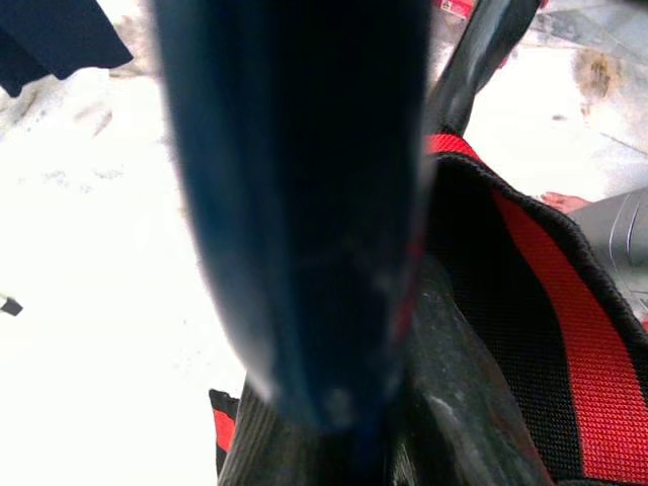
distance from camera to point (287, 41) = 6 cm.
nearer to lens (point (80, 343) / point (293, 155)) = Point (293, 155).
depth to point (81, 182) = 96 cm.
